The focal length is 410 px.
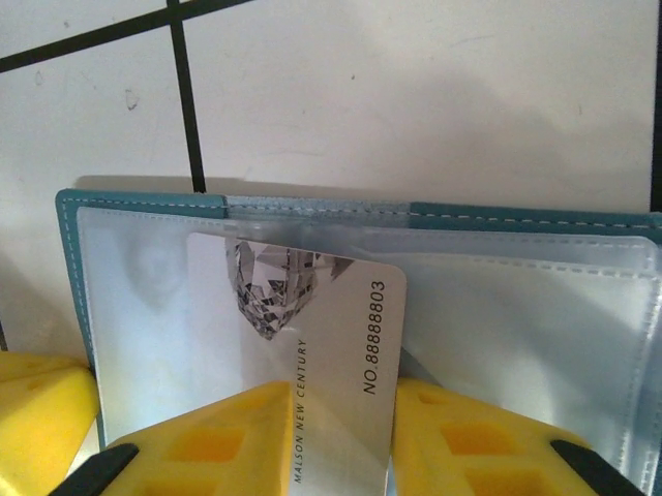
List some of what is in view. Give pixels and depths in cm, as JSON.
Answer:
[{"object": "credit card", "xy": [310, 310], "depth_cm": 8.8}]

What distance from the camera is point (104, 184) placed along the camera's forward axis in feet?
0.39

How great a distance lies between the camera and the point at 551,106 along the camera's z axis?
76 mm

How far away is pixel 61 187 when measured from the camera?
0.12 m

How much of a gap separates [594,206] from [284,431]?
2.92 inches

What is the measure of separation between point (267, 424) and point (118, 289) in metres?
0.07

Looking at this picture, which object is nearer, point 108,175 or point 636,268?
point 636,268

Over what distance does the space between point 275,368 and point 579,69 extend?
0.09 meters

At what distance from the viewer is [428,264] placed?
0.09 m

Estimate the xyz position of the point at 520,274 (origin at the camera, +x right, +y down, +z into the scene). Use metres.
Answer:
(0.037, 0.004, 0.079)

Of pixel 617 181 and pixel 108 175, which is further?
pixel 108 175

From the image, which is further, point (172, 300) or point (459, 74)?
point (172, 300)

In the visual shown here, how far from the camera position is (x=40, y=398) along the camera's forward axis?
11.4 cm

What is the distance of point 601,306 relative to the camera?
0.07 meters

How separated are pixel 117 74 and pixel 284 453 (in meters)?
0.10

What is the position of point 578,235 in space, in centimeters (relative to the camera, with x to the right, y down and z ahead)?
(4.6, -0.3, 7.5)

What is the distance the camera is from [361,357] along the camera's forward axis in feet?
0.28

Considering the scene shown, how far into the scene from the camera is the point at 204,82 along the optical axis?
0.10 m
